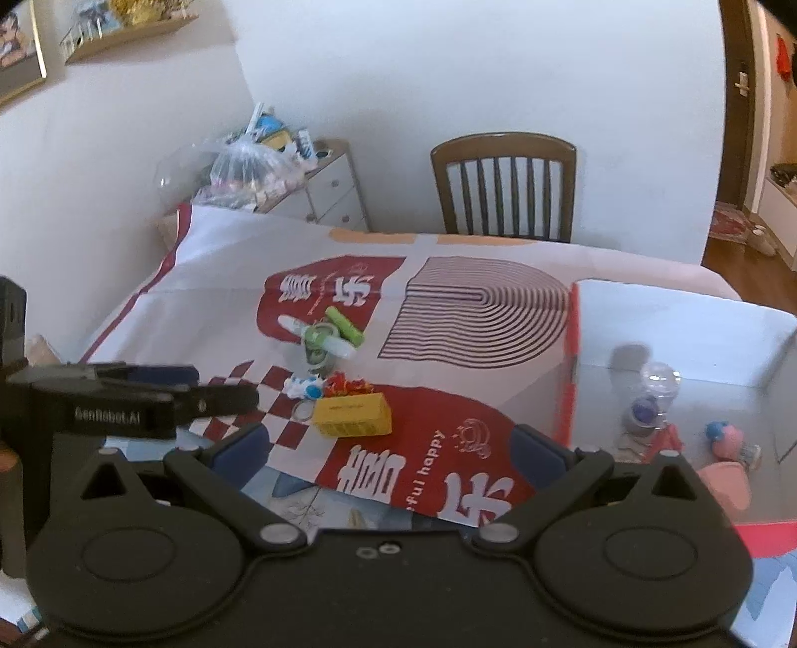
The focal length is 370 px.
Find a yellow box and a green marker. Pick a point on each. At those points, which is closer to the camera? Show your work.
Yellow box: pixel (363, 414), depth ≈ 34.6 cm
Green marker: pixel (349, 331), depth ≈ 47.0 cm
Comparison: 34.6 < 47.0
Closer to the camera: yellow box
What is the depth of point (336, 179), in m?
1.17
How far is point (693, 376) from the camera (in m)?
0.31
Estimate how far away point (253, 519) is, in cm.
5.9
